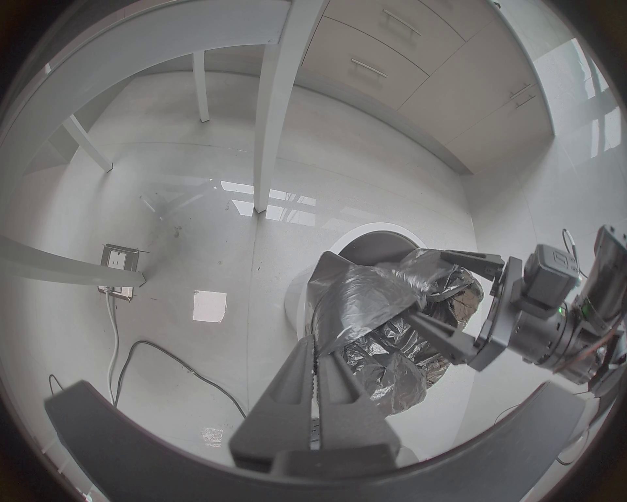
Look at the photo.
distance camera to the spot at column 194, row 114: 14.9 inches
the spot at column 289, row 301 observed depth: 14.7 inches
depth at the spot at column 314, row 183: 18.7 inches
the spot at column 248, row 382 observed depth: 12.3 inches
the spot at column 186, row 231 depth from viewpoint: 13.1 inches
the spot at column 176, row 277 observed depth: 12.1 inches
